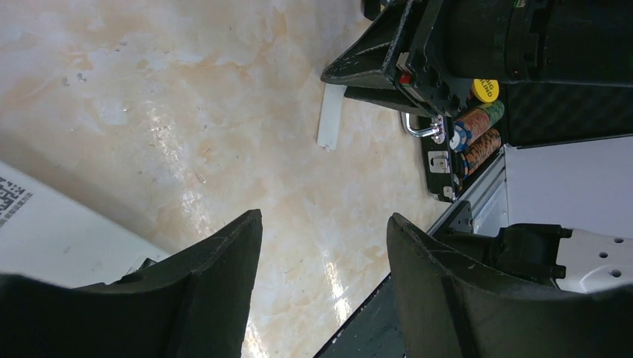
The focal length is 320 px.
I'd like the distance from the camera to the point at (48,165). Report lengths in inches. Answer in a sentence.
I'd say 5.9 inches.
I'd like the distance from the camera to the point at (614,148). Report lengths in inches. Answer in a sentence.
I'd say 20.8 inches.
I'd like the distance from the camera to the point at (607,207). Report lengths in inches. Answer in a sentence.
I'd say 22.5 inches.
I'd like the distance from the camera to the point at (431,111). Report lengths in inches. Answer in a sentence.
I'd say 9.5 inches.
I'd like the distance from the camera to the point at (497,148). Report lengths in inches. Answer in a sentence.
I'd say 19.9 inches.
I'd like the distance from the camera to the point at (200,343). Report lengths in inches. Answer in a sentence.
I'd say 3.1 inches.
Tell me the distance between the camera and the point at (169,98). Report lengths in inches. Answer in a sentence.
The point at (169,98) sits about 7.4 inches away.
